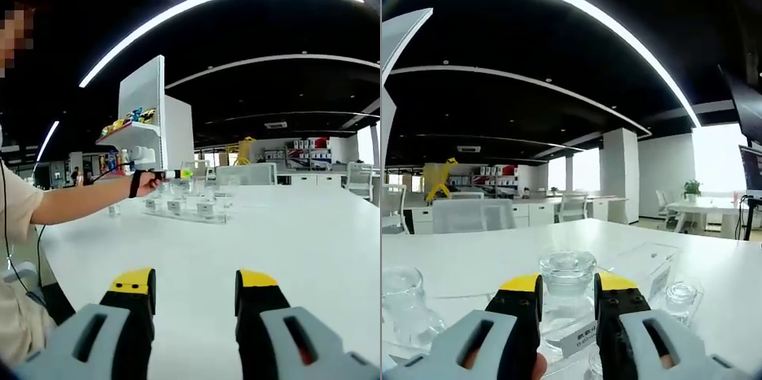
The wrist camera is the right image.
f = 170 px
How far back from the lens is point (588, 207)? Point (588, 207) has a depth from the camera of 9.6 feet.
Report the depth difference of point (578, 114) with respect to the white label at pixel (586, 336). Point (578, 114) is farther from the camera than the white label at pixel (586, 336) by 11.7 feet.
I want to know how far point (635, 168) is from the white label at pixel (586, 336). The distance of point (635, 168) from the white label at pixel (586, 336) is about 15.2 feet.
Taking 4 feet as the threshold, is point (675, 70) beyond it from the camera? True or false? true
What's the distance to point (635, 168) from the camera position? The distance between the lens and point (635, 168) is 14.2 feet.
